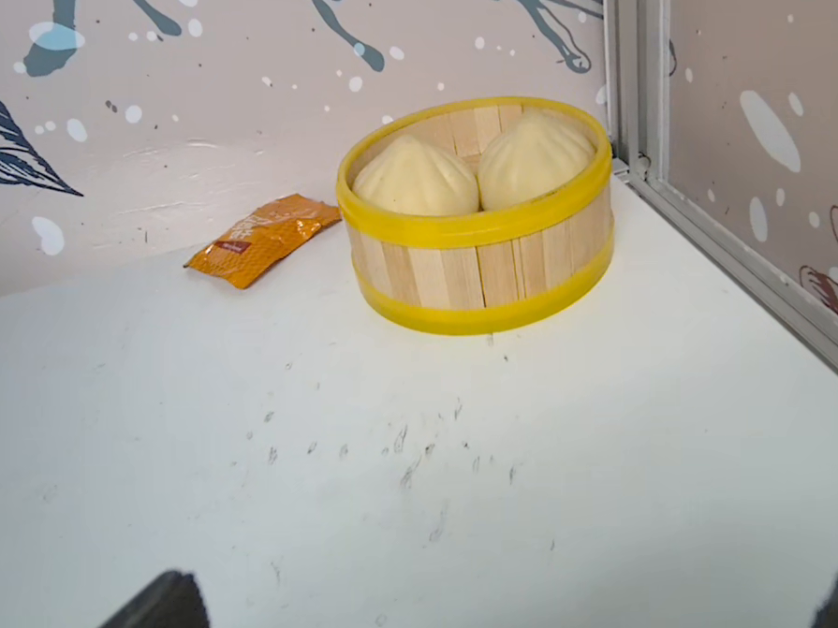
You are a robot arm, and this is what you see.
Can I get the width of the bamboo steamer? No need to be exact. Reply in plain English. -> 148 mm wide.
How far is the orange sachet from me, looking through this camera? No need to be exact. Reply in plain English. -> The orange sachet sits about 427 mm away.
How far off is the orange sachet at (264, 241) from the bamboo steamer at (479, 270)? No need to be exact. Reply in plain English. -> It comes to 181 mm.
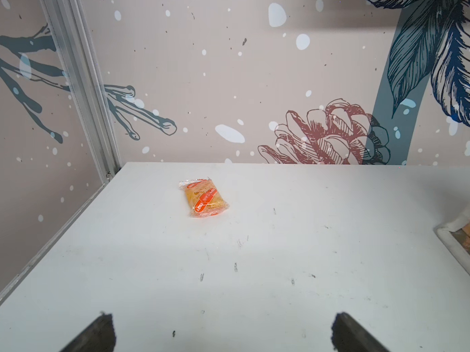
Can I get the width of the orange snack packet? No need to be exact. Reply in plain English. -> 48 mm wide.
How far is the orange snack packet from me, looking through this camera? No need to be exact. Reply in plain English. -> The orange snack packet sits about 339 mm away.
